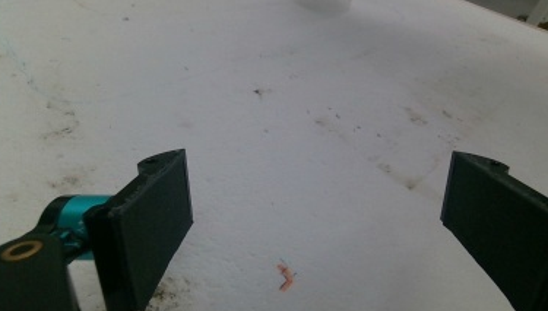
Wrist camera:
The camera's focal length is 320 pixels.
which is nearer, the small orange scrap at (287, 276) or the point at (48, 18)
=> The small orange scrap at (287, 276).
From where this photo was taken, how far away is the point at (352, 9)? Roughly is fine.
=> 407 mm.
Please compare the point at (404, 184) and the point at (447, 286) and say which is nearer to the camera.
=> The point at (447, 286).
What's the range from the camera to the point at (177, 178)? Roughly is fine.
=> 99 mm.
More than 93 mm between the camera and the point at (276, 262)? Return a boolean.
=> True
